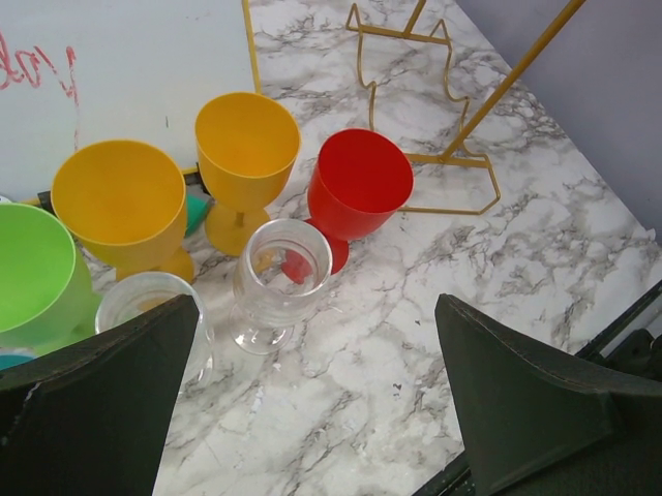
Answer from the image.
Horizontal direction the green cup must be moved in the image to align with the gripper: right.
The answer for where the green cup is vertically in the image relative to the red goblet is down.
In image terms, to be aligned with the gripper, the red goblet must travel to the left.
